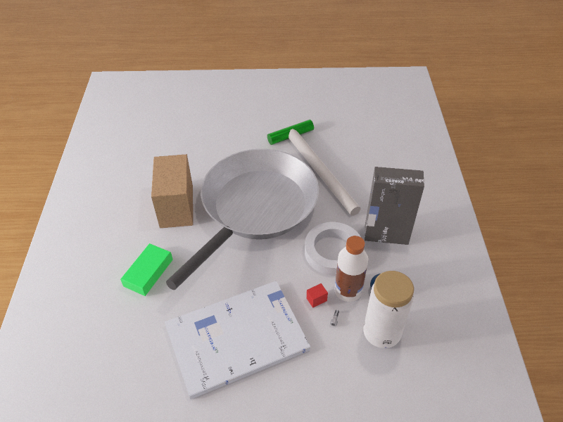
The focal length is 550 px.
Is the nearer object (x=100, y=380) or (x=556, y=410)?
(x=100, y=380)

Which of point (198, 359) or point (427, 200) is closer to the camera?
point (198, 359)

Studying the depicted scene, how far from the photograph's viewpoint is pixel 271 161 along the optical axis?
3.944 ft

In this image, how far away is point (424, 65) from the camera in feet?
8.310

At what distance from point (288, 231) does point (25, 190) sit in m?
1.337

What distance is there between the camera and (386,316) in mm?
851

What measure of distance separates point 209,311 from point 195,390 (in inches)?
5.70

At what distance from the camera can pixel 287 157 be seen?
1188 mm

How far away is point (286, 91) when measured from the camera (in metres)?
1.405

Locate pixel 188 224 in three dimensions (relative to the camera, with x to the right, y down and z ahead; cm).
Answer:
(-18.7, 2.6, 110.8)

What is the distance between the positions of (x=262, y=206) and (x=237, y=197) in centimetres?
6.0

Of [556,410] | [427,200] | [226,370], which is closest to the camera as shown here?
[226,370]

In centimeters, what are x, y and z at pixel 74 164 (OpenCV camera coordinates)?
(-46.4, -10.5, 123.4)

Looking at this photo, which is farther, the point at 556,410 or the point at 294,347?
the point at 556,410

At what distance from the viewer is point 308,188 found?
3.775 ft

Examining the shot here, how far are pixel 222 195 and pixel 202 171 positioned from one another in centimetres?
9.0

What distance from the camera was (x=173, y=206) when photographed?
3.493 ft

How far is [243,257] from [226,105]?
474mm

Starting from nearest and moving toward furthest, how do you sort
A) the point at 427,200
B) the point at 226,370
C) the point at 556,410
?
the point at 226,370, the point at 427,200, the point at 556,410

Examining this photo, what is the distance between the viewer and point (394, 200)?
38.94 inches

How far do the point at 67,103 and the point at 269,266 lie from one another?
5.549 ft

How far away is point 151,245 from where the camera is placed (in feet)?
3.436

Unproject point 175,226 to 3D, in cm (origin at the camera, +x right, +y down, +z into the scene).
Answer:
(-21.3, 3.2, 111.0)
